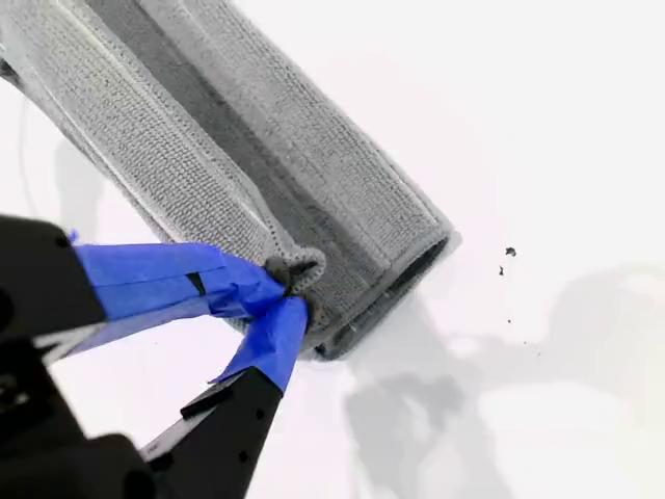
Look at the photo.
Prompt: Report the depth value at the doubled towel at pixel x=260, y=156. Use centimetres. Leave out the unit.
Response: 18.8

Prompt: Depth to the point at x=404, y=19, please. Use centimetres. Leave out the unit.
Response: 18.4

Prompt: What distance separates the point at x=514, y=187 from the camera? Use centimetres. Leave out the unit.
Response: 17.6

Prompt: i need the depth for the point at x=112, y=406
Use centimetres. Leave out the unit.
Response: 31.5

